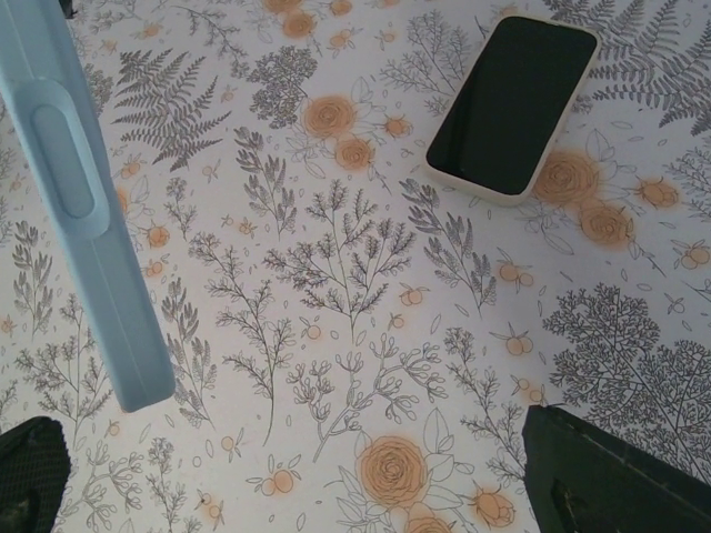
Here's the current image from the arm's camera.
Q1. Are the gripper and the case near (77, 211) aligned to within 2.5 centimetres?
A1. No.

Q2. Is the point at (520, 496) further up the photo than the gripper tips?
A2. No.

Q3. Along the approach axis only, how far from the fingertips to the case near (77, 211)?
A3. That'd be 9 millimetres.

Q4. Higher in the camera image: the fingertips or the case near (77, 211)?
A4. The case near (77, 211) is higher in the camera image.

